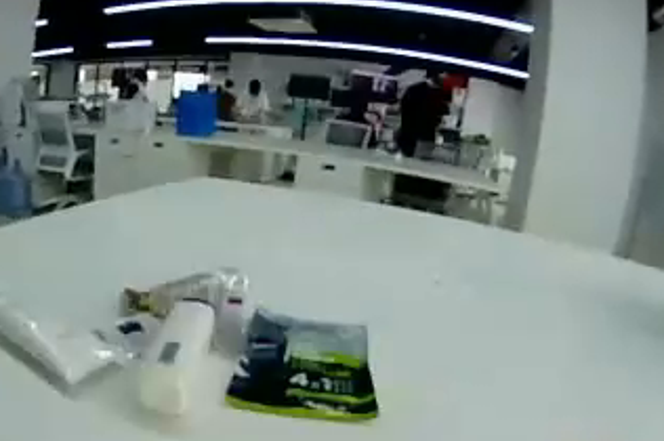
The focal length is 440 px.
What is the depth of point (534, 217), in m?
2.43
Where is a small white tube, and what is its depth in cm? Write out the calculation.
Location: (181, 341)
Endpoints: (151, 346), (201, 364)
Apparent span = √((201 - 151)² + (364 - 346)²) = 53 px
Physical span ≈ 3.8 cm
Distance = focal length · physical span / apparent span = 440 · 3.8 / 53 = 31.5 cm
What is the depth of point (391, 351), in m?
0.41
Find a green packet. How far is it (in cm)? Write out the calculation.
Location: (299, 370)
Endpoints: (242, 357), (370, 379)
Apparent span = √((370 - 242)² + (379 - 357)²) = 130 px
Physical span ≈ 11.1 cm
Distance = focal length · physical span / apparent span = 440 · 11.1 / 130 = 37.6 cm
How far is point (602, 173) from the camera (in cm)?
218.8
